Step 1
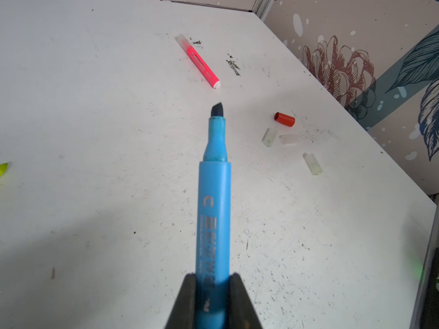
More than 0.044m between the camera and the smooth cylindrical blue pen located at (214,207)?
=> Yep.
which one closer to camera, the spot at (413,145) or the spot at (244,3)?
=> spot at (413,145)
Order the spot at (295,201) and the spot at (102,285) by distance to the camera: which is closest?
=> spot at (102,285)
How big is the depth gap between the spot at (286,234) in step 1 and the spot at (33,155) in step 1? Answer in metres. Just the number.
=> 0.082
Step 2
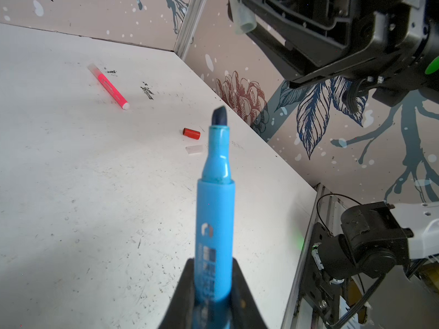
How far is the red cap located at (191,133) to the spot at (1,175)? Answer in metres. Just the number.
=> 0.299
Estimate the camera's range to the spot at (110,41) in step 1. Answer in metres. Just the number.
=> 0.332
